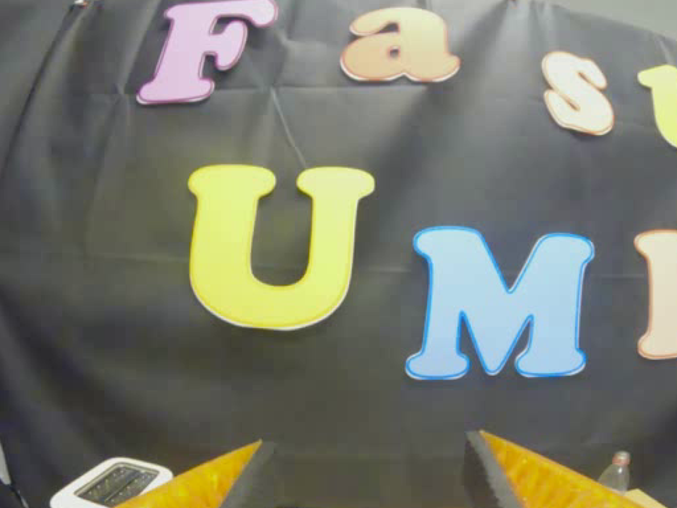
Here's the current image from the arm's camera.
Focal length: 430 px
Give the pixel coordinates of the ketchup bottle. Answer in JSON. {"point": null}
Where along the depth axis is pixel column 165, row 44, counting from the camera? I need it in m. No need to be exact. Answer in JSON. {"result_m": 0.83}
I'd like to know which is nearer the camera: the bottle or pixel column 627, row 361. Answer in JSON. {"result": "bottle"}
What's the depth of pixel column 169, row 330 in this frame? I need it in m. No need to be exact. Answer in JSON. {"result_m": 0.76}
